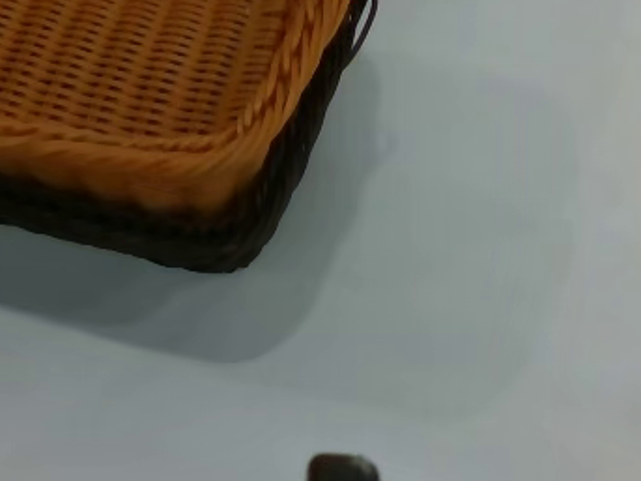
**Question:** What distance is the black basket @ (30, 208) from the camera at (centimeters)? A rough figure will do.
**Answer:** About 46 cm.

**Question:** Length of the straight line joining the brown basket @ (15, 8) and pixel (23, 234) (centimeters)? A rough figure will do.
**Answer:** About 13 cm.

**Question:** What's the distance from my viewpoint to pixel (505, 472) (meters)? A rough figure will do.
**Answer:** About 0.49 m.

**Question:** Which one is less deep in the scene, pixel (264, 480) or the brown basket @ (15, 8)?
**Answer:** Pixel (264, 480).

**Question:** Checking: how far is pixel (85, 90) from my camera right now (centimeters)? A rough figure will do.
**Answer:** About 56 cm.

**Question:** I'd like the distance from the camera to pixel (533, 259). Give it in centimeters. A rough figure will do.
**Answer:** About 54 cm.

